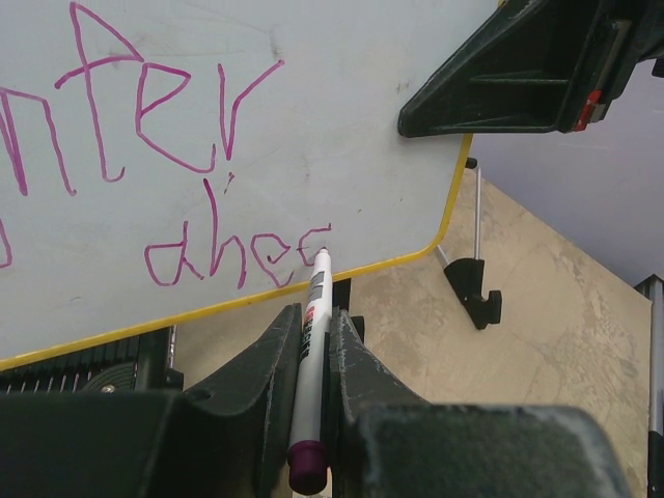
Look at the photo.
Quick one: depth of the spot at (343, 476)? In inches, please. Digits only.
2.3
How far into the scene is the spot at (279, 275), counting from the camera? In inches, please. Digits only.
8.3
Depth reading at the spot at (617, 288)? In inches, please. Digits only.
20.4
How much farther from the camera is the spot at (519, 360) than the spot at (357, 374)? In inches, please. Digits only.
11.5
I want to know how far the spot at (279, 275) is from the spot at (468, 371). In inches, please. Digits only.
8.7
Estimate how far from the lens the spot at (403, 397) is. In inches, please. Digits only.
3.0
